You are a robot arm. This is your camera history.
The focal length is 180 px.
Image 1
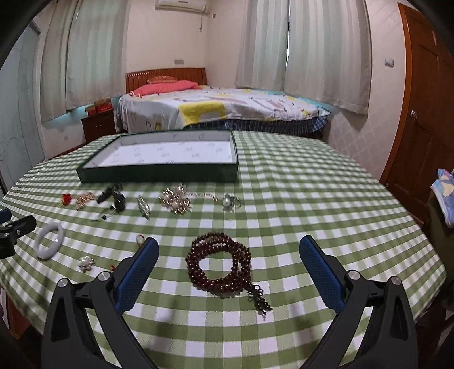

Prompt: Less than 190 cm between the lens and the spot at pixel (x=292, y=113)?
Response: Yes

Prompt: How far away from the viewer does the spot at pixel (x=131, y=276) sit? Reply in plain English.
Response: 7.1 cm from the camera.

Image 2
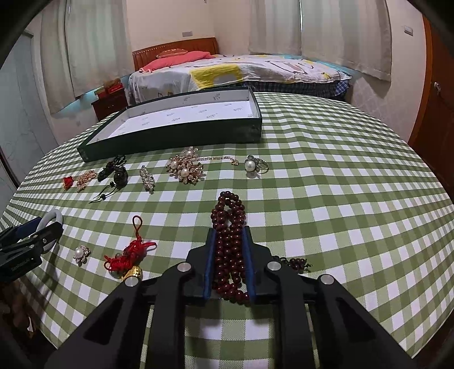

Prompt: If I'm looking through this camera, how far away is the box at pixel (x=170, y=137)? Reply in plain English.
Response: 22.0 cm.

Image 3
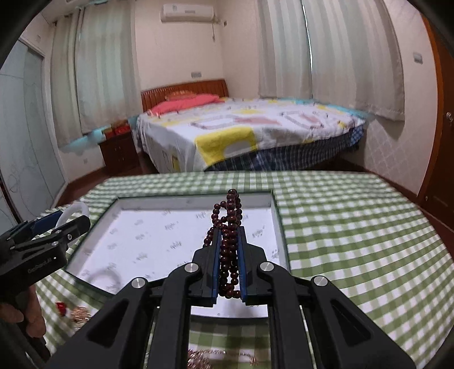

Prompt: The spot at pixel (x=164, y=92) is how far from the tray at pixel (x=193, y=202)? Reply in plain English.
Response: That's roughly 240.5 cm.

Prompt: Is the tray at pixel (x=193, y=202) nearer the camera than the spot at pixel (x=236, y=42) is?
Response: Yes

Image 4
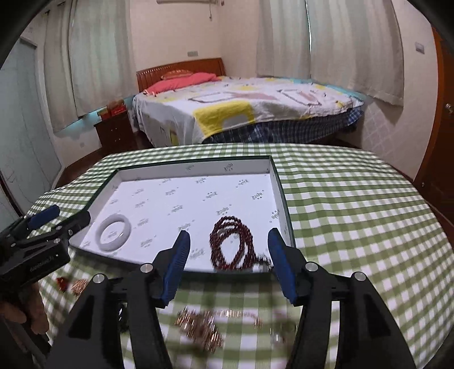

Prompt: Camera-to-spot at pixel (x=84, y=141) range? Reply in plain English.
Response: The camera is 173.1 cm from the spot at pixel (x=84, y=141).

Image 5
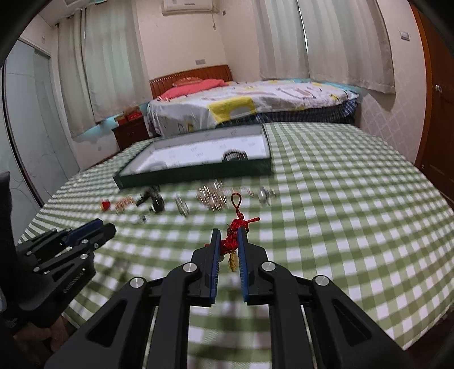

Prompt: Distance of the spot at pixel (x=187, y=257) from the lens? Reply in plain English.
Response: Maybe 18.0 cm.

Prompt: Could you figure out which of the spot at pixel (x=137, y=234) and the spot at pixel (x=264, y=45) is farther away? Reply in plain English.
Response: The spot at pixel (x=264, y=45) is farther.

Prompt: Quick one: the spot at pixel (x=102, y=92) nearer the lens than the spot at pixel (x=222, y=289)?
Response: No

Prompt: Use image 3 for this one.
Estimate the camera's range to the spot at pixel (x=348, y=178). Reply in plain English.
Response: That's 39.5 cm.

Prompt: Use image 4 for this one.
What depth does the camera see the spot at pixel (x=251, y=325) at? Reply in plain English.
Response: The spot at pixel (x=251, y=325) sits about 12.8 cm away.

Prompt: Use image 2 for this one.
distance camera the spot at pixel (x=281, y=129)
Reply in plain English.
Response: Close to 25.3 cm.

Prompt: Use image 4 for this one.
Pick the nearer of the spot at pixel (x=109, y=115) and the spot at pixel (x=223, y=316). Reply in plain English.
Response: Going with the spot at pixel (x=223, y=316).

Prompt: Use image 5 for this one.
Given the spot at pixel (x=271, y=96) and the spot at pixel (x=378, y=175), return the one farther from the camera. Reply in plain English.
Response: The more distant is the spot at pixel (x=271, y=96).

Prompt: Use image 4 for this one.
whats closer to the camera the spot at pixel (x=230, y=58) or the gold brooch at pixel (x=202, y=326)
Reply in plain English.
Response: The gold brooch at pixel (x=202, y=326), it seems.

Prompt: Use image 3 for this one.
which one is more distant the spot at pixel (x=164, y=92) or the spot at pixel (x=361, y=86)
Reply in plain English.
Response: The spot at pixel (x=164, y=92) is the farther one.

